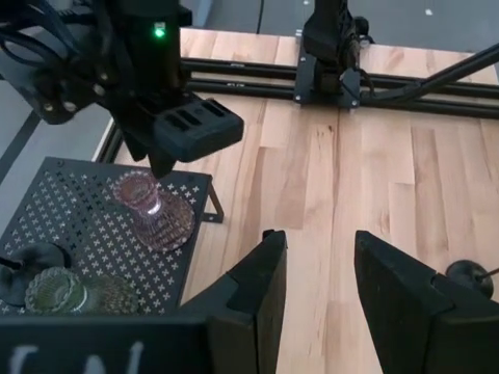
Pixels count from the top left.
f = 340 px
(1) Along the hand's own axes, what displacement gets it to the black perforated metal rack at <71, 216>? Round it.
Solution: left by 27cm / down by 11cm / forward by 26cm
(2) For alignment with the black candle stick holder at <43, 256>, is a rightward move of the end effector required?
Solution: no
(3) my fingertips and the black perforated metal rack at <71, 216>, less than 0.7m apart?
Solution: yes
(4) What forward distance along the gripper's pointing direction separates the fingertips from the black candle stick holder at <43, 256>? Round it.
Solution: 21cm
